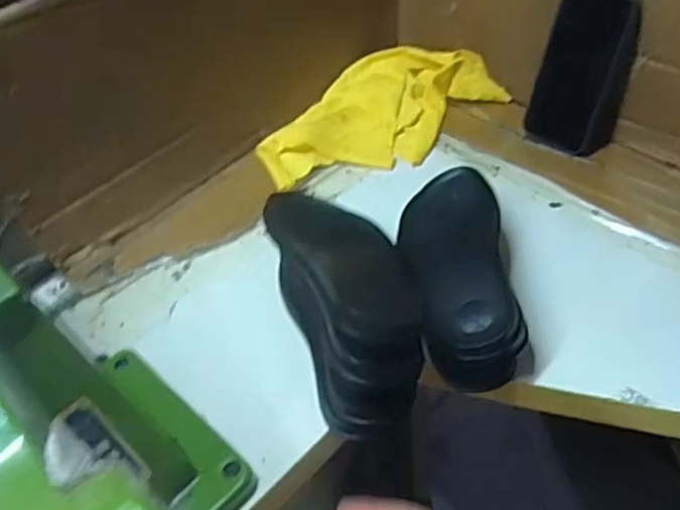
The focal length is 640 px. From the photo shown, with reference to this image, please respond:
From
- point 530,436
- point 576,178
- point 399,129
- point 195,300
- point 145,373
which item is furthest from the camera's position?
point 530,436

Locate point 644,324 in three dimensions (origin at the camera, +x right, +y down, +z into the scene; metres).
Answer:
(0.266, 0.060, 0.549)

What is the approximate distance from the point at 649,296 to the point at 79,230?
56.3 cm

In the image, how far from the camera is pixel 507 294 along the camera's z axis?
49.7 cm

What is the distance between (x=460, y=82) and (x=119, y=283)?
1.534 feet

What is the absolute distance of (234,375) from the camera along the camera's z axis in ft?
1.804

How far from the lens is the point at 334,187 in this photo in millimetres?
713

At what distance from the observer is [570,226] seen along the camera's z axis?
2.075ft

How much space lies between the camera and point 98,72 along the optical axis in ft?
2.045

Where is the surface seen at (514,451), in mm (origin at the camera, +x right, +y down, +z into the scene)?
(339, 381, 1223)

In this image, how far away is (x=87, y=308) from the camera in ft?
2.053

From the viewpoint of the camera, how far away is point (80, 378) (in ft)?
1.343

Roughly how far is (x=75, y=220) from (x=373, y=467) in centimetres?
62.5

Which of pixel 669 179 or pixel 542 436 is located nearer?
pixel 669 179

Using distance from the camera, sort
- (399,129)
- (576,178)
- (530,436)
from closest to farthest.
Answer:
1. (576,178)
2. (399,129)
3. (530,436)

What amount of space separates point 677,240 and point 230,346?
435 millimetres

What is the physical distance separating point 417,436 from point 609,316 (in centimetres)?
57.6

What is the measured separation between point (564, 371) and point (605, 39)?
1.145ft

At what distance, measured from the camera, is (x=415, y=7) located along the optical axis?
841 mm

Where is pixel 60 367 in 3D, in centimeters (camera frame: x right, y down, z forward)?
(-17.4, 7.0, 40.0)

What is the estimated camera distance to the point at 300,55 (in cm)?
78.4

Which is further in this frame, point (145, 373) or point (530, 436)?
point (530, 436)
